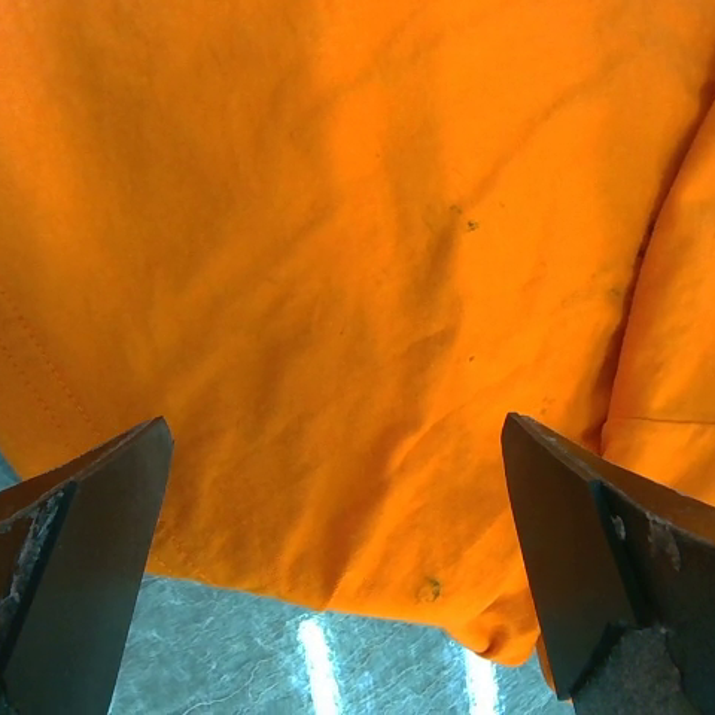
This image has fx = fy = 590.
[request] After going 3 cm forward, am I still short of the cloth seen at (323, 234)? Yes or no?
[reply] yes
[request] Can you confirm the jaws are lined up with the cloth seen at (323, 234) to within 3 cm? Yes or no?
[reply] yes
